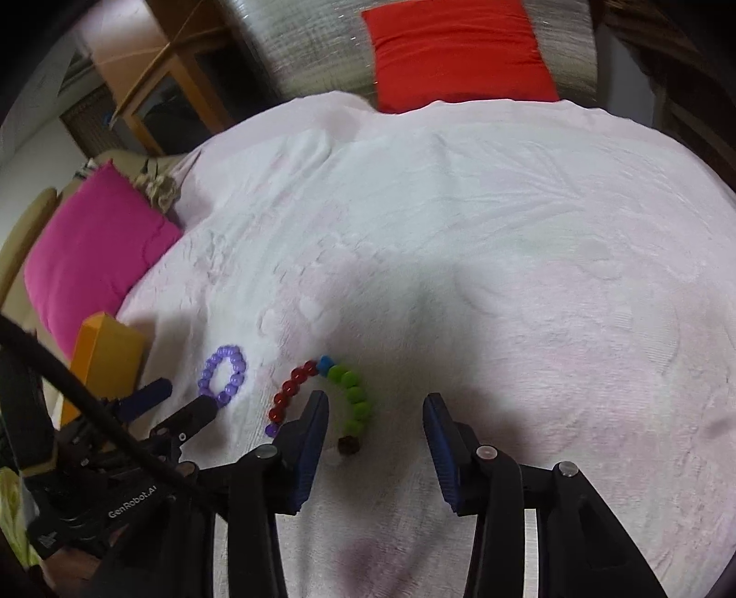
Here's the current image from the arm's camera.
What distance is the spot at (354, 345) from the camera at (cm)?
Roughly 15.9cm.
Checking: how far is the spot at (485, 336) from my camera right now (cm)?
Roughly 13.5cm.
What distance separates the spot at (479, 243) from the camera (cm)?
Roughly 16.5cm.
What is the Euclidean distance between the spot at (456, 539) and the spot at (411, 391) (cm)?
Roughly 7.7cm.
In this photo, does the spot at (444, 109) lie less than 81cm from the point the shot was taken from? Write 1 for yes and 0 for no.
1
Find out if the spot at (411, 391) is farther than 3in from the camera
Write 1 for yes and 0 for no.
1
